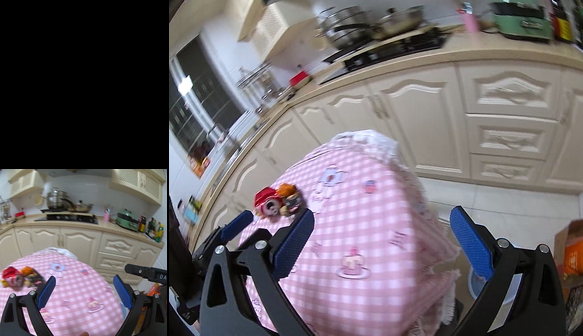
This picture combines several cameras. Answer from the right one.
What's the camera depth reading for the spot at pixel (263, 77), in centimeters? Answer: 135.6
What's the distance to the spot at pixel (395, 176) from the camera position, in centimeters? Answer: 31.3
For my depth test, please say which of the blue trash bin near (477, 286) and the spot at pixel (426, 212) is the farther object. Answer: blue trash bin near (477, 286)
